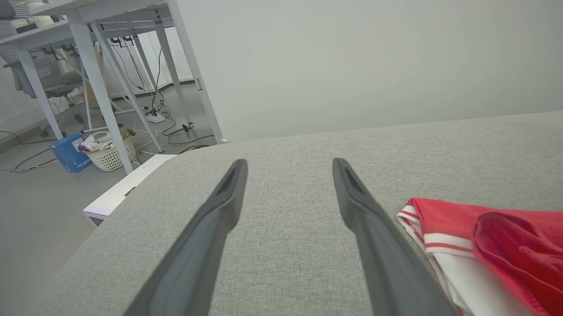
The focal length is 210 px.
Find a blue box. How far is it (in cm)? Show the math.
Location: (70, 154)
Edges: (63, 137), (82, 169)
Apparent size = sqrt((82 - 63)^2 + (169 - 137)^2) = 37 px
True size ≈ 21.9 cm
Distance = focal length * true size / apparent size = 210 * 21.9 / 37 = 124.3 cm
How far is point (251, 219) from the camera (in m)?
0.261
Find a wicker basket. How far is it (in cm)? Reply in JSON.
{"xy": [110, 152], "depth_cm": 117.3}
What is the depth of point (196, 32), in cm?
57.3
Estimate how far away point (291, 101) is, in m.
0.645
